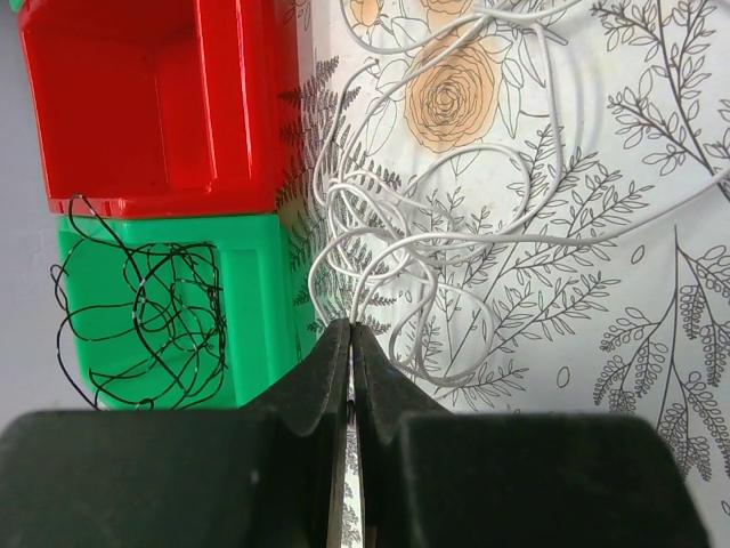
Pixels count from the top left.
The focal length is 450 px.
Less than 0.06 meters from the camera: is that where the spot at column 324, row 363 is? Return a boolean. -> False
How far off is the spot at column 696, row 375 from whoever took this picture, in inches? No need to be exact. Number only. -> 5
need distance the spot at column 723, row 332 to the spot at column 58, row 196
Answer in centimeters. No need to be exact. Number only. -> 34
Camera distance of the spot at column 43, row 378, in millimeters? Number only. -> 603
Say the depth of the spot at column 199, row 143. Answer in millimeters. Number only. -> 294
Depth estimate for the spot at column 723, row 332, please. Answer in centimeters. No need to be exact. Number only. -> 12
